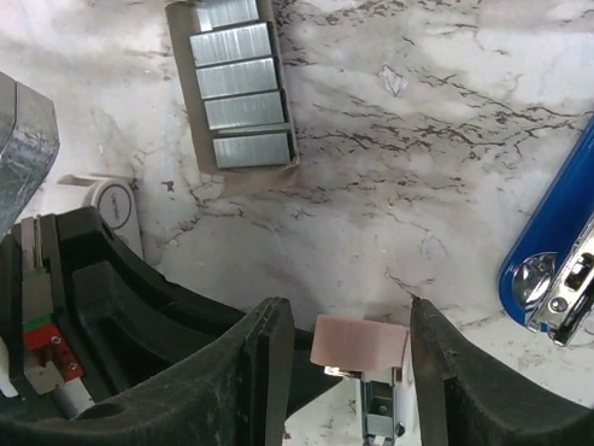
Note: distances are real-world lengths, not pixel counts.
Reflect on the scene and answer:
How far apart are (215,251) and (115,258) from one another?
0.252 ft

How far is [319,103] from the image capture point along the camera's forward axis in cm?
20.9

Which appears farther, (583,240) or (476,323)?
(476,323)

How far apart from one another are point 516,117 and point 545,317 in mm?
72

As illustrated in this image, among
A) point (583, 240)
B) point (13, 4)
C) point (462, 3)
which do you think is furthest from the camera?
point (13, 4)

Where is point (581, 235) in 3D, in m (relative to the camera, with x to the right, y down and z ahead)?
(0.089, 0.004, 0.154)

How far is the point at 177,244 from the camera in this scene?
0.851 ft

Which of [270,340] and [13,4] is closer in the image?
[270,340]

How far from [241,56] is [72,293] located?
109mm

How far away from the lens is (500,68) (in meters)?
0.178

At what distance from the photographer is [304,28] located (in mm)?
202

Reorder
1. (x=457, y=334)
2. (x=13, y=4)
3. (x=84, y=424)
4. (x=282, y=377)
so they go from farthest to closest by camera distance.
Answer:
1. (x=13, y=4)
2. (x=282, y=377)
3. (x=457, y=334)
4. (x=84, y=424)

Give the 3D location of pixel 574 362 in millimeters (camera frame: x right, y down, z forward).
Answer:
(113, 57, 198)

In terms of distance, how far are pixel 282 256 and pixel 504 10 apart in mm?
133

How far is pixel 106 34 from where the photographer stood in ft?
0.784

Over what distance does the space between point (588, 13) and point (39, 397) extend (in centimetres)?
19.8

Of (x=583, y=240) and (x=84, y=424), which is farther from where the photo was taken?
(x=583, y=240)

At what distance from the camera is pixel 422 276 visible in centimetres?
21.3

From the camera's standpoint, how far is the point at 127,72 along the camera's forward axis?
241mm

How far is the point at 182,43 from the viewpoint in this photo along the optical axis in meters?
0.221

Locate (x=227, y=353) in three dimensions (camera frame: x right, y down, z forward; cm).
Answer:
(-1.3, 2.5, 10.0)

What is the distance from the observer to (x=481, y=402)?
70mm

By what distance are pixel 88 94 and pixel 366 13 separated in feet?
0.443
